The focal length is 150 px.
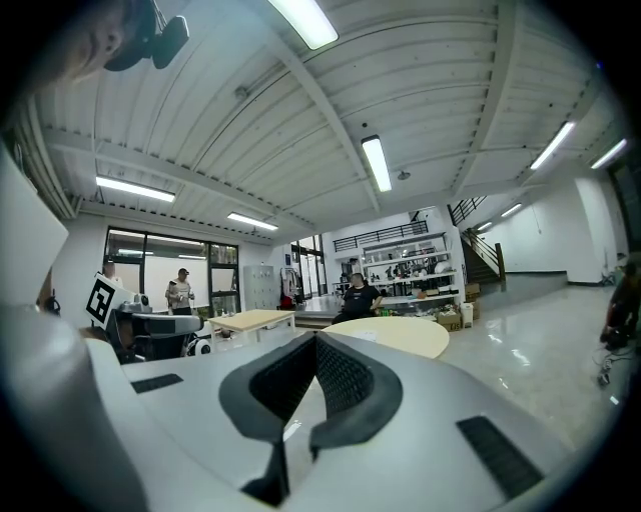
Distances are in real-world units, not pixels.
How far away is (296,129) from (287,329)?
4.135m

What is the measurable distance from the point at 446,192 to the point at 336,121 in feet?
10.246

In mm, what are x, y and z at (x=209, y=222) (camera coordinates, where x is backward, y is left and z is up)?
(-3221, 2692, 893)

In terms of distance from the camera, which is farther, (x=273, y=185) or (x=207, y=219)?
(x=207, y=219)

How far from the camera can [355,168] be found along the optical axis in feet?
6.990

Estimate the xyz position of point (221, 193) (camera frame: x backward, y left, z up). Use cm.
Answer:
(-201.4, 150.6, 101.5)

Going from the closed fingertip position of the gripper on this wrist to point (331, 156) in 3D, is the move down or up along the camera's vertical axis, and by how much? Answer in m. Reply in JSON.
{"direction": "up", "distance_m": 1.458}

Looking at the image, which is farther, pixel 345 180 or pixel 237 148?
pixel 345 180

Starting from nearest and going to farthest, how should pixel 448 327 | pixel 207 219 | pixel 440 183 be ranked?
pixel 448 327, pixel 440 183, pixel 207 219

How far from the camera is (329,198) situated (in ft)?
9.843

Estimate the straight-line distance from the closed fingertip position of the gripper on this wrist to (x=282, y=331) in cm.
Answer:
405.8

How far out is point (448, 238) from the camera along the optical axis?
2.589 m

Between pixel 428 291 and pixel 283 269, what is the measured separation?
4442 millimetres

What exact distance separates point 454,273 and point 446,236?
891 millimetres

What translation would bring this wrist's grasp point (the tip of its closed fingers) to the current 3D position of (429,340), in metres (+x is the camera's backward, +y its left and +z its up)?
(-0.625, -0.680, -0.448)

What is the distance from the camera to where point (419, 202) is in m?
3.046

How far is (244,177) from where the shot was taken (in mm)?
2018

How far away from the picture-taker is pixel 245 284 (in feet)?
13.337

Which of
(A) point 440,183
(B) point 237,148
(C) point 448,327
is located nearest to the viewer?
(B) point 237,148

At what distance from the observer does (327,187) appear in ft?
8.516

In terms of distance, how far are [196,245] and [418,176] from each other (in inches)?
212.75

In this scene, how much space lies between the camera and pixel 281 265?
5.685 m

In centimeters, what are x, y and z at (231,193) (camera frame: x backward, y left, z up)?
(-216.3, 141.8, 106.6)

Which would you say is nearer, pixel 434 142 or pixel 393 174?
pixel 434 142

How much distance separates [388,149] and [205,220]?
13.041 feet

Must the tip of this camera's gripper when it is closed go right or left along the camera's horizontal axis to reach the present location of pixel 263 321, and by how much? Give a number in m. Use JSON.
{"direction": "left", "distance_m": 0.693}

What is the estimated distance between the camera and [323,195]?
9.406ft
